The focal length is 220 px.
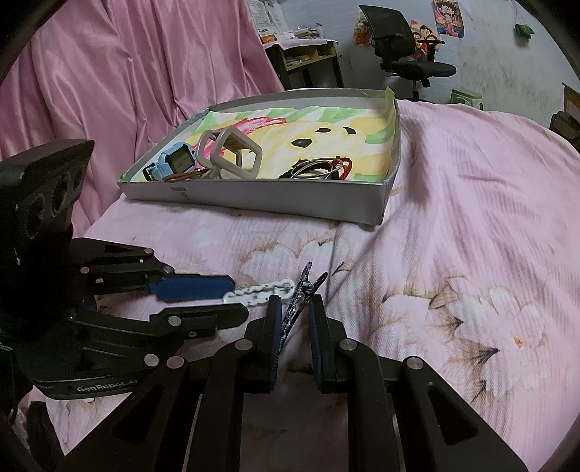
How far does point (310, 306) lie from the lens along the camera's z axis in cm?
10.9

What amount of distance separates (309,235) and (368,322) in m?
0.075

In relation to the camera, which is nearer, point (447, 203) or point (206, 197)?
point (447, 203)

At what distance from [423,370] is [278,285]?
0.091 m

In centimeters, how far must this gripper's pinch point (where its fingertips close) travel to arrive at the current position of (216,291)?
5.1

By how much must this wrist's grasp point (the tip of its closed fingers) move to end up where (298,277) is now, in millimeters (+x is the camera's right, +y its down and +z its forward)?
(3, -18, 1)

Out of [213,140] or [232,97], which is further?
[232,97]

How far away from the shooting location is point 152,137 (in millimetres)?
645

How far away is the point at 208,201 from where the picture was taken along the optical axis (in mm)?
190

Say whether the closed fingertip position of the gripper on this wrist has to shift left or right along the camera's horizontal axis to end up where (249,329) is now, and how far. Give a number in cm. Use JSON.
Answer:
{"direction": "left", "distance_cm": 2.0}

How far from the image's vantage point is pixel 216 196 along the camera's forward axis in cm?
17.8

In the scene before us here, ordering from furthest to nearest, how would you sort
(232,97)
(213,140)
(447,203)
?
(232,97) > (213,140) > (447,203)

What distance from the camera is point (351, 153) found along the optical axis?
204 millimetres

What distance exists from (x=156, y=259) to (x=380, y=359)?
153 mm

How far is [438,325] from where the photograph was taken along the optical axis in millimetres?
88

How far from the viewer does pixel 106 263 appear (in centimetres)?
11.7

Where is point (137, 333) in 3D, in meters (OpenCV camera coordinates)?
(-0.074, 0.042, 0.082)

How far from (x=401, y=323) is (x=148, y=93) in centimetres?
97.6

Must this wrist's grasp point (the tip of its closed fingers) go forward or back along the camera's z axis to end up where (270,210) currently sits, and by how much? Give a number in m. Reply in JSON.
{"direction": "forward", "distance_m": 0.040}

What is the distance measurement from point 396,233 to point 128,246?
18.8cm

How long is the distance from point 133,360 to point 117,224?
0.774 feet

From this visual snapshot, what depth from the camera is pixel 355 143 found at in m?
0.215

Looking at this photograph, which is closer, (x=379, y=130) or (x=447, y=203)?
(x=447, y=203)

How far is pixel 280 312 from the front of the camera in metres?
0.106

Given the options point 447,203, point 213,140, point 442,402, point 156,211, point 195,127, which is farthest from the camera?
point 195,127

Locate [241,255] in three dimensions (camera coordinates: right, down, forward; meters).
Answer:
(-0.034, 0.007, 0.151)

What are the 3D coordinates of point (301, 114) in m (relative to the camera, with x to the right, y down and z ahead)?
(0.015, -0.192, 0.290)
